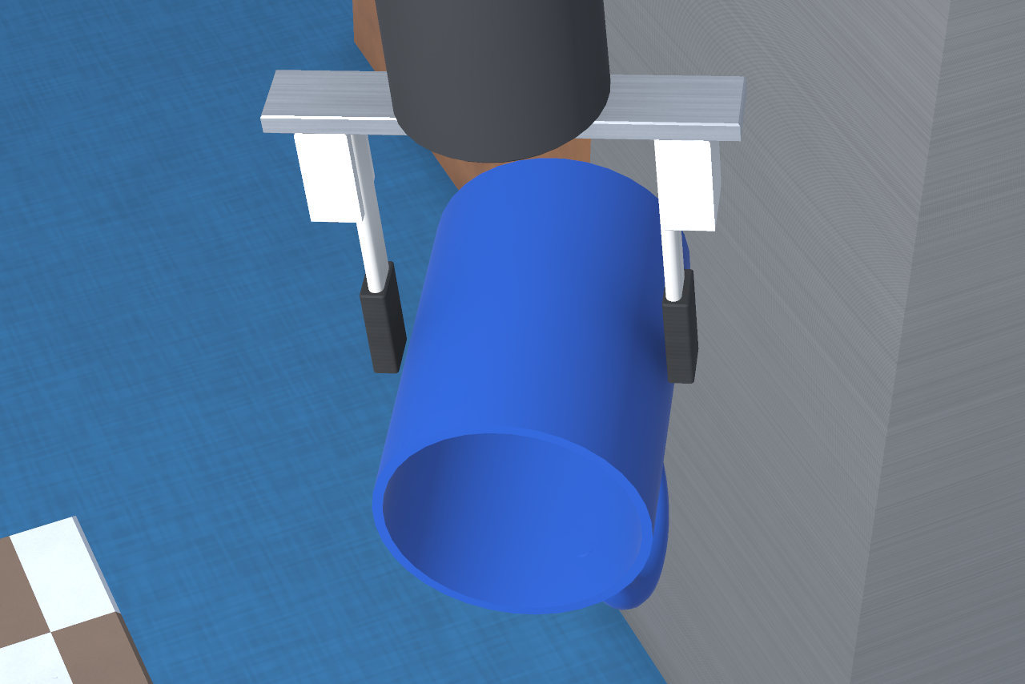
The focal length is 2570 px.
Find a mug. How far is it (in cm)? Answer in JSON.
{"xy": [545, 366], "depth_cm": 69.8}
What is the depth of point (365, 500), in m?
2.057
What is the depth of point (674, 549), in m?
1.820
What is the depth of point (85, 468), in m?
2.081
